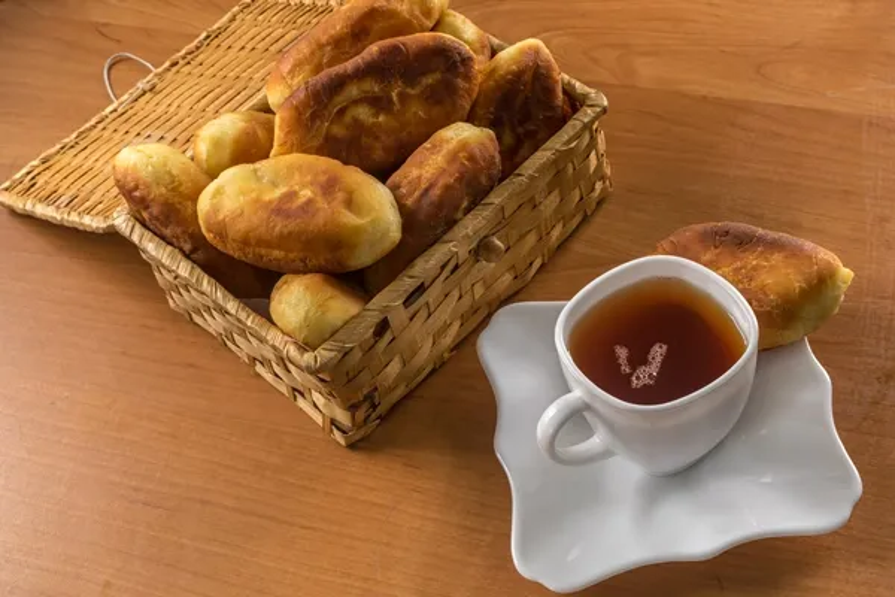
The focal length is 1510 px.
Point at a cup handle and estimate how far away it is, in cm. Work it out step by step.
Location: (558, 423)
Opposite edges: (551, 405), (588, 461)
Apparent size = √((588 - 551)² + (461 - 405)²) = 67 px
Actual size ≈ 2.8 cm
Depth = focal length · actual size / apparent size = 1510 · 2.8 / 67 = 63.1 cm
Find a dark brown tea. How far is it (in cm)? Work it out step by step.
Location: (655, 342)
Opposite edges: (569, 348), (742, 335)
Apparent size = √((742 - 569)² + (348 - 335)²) = 173 px
Actual size ≈ 7.4 cm
Depth = focal length · actual size / apparent size = 1510 · 7.4 / 173 = 64.6 cm
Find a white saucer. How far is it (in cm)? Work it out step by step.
Location: (643, 506)
Opposite edges: (500, 458), (858, 479)
Apparent size = √((858 - 500)² + (479 - 458)²) = 359 px
Actual size ≈ 15.4 cm
Depth = focal length · actual size / apparent size = 1510 · 15.4 / 359 = 64.8 cm
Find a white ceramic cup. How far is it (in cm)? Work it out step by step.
Location: (651, 423)
Opposite edges: (582, 463), (730, 284)
Apparent size = √((730 - 582)² + (463 - 284)²) = 232 px
Actual size ≈ 9.6 cm
Depth = focal length · actual size / apparent size = 1510 · 9.6 / 232 = 62.5 cm
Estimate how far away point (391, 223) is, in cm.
66.9
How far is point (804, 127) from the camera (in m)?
0.795
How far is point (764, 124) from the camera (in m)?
0.803
